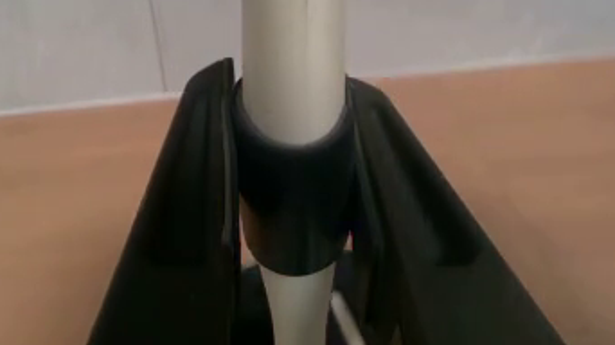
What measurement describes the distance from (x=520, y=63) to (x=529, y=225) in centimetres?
31.7

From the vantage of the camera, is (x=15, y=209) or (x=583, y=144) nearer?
(x=15, y=209)

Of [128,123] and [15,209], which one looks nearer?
[15,209]

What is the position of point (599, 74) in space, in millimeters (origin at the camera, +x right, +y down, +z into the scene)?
(370, -126, 771)

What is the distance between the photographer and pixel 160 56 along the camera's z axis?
69.0 cm

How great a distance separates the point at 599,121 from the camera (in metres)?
0.689

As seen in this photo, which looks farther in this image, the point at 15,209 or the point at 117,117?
the point at 117,117

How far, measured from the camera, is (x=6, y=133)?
0.613 metres

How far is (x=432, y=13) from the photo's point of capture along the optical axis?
0.720 meters

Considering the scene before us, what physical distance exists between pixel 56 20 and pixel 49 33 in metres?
0.019

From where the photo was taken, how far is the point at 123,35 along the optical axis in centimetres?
65.9

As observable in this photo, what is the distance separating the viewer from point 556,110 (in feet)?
2.306

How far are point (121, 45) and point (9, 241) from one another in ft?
0.909

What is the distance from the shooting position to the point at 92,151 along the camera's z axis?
597 mm

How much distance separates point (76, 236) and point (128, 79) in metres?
0.259

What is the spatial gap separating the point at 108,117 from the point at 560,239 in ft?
1.557

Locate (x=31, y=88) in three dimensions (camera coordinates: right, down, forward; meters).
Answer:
(-0.341, -0.102, 0.681)

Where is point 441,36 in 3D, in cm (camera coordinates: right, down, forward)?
(16.8, -17.3, 74.7)

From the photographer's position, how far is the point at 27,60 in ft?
2.148

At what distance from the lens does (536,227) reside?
0.553 metres

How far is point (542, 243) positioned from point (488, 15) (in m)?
0.327
